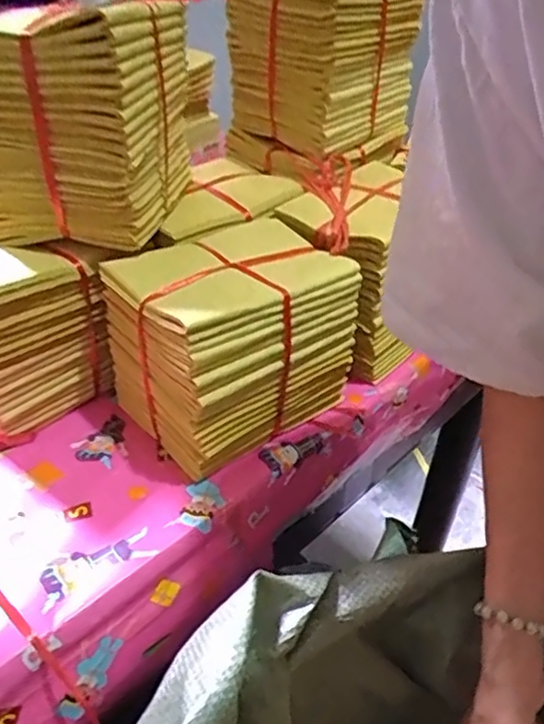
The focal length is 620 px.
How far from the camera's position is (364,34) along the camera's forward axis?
578 mm

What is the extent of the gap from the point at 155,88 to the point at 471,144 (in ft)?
0.884

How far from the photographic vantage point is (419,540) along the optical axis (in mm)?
1067

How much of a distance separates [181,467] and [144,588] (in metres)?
0.101

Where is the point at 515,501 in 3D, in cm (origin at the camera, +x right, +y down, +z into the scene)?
(17.0, 9.8, 41.6)

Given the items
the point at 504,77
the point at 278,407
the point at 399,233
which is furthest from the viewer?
the point at 278,407

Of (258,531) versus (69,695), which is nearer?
(69,695)

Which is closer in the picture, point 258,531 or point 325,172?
point 258,531

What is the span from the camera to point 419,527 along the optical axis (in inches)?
41.96

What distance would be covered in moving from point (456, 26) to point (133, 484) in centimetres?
37.0

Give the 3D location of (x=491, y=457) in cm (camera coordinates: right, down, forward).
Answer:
(15.5, 6.8, 42.5)

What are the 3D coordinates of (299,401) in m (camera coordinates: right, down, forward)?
(0.024, 0.034, 0.520)

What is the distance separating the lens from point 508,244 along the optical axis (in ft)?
1.064

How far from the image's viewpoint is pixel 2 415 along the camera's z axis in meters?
0.501

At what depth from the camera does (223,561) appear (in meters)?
0.485

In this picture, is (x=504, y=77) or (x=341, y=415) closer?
(x=504, y=77)

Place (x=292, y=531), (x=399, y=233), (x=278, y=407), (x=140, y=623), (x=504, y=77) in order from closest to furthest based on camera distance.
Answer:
(x=504, y=77) < (x=399, y=233) < (x=140, y=623) < (x=278, y=407) < (x=292, y=531)

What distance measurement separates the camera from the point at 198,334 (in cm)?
41.6

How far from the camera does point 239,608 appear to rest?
376 millimetres

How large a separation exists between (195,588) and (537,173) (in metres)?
0.365

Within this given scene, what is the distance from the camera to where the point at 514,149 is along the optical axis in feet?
0.949

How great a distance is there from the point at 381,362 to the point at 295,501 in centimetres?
15.4

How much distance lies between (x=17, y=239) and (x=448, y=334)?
1.085 ft
